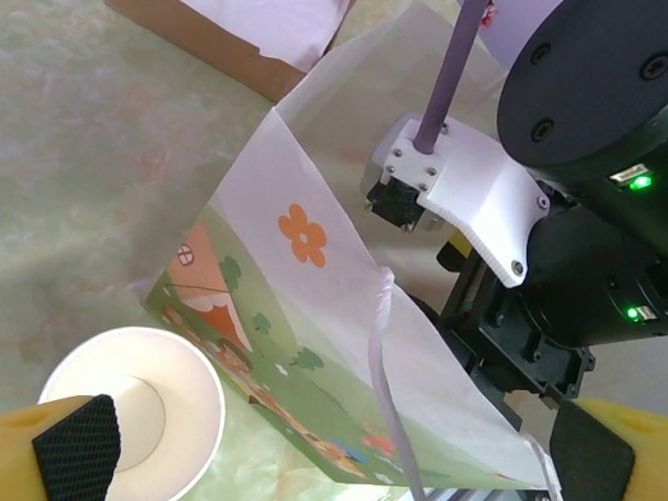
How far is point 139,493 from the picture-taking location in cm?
26.6

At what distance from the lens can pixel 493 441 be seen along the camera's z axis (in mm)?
200

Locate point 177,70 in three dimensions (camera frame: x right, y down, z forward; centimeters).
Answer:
(-14.8, -17.0, 46.6)

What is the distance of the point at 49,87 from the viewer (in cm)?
40.5

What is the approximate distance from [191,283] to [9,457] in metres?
0.227

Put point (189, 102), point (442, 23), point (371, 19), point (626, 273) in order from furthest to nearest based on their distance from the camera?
1. point (371, 19)
2. point (189, 102)
3. point (442, 23)
4. point (626, 273)

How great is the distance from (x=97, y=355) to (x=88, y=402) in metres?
0.202

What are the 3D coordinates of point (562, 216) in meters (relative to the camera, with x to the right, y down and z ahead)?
(0.092, -0.014, 0.202)

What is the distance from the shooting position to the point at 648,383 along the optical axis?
248mm

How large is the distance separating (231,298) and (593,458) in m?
0.205

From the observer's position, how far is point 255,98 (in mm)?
496

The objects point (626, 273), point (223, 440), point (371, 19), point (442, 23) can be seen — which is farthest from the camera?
point (371, 19)

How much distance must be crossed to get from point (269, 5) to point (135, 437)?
42.7cm

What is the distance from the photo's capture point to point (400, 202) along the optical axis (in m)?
0.200

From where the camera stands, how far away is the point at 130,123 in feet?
1.403

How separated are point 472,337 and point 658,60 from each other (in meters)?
0.121

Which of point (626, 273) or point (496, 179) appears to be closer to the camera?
point (626, 273)

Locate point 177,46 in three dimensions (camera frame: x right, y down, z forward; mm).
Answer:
(-151, -197, 473)

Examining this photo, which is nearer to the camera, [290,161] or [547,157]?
[547,157]

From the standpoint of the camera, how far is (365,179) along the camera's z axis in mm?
212

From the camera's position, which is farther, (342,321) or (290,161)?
(342,321)

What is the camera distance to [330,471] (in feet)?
1.253

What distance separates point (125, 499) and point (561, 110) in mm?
267
